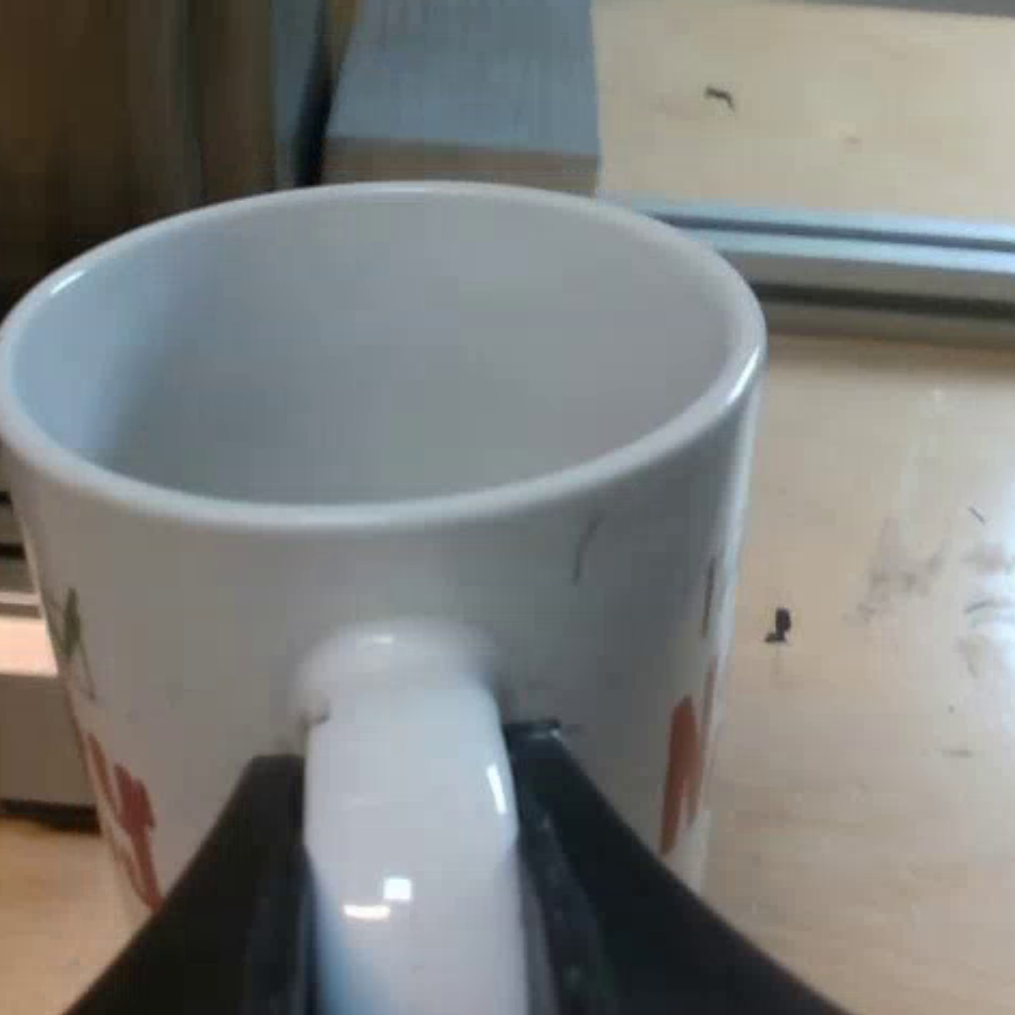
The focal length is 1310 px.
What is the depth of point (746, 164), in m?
0.516
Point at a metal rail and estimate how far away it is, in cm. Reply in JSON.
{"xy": [873, 248], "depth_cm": 42.1}
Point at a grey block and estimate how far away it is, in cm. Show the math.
Pixel: (464, 87)
Endpoints: (335, 96), (595, 96)
Size in pixels = 595 - 335 = 260 px
Real size ≈ 7.6 cm
Distance from the camera = focal length × real size / size in pixels = 1310 × 7.6 / 260 = 38.3 cm
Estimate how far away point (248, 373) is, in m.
0.173
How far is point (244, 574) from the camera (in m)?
0.110
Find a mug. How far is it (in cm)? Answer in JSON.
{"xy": [378, 429], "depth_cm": 17.8}
